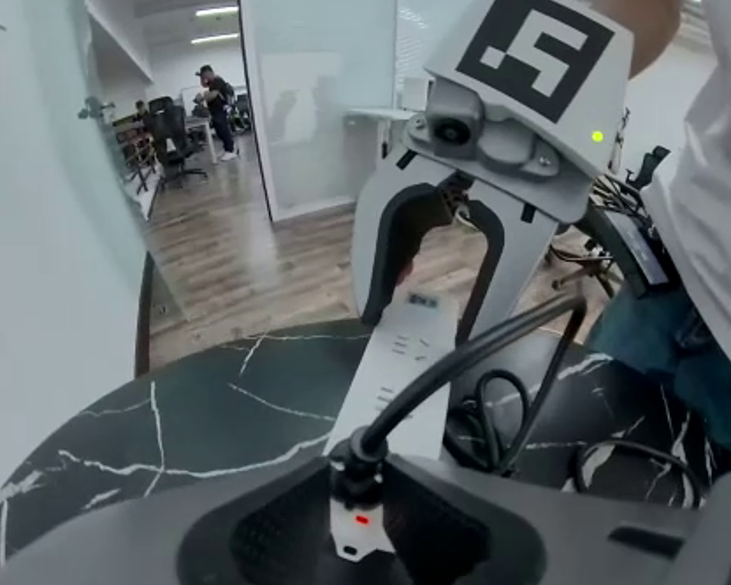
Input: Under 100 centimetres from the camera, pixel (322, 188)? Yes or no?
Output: no
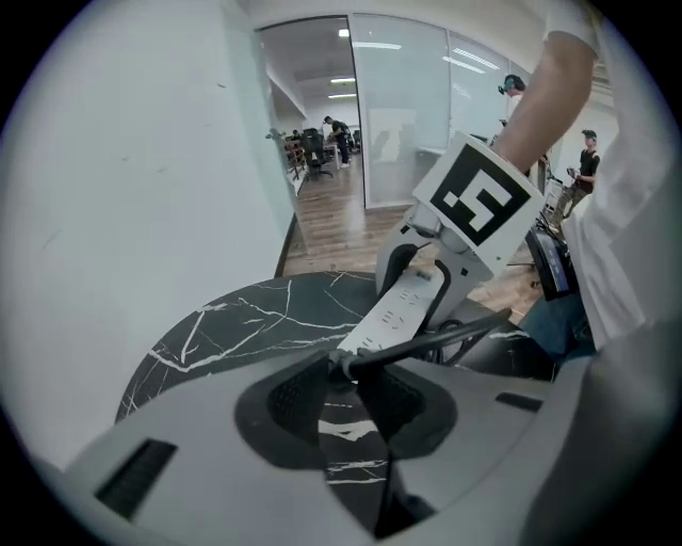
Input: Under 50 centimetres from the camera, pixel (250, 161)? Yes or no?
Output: no
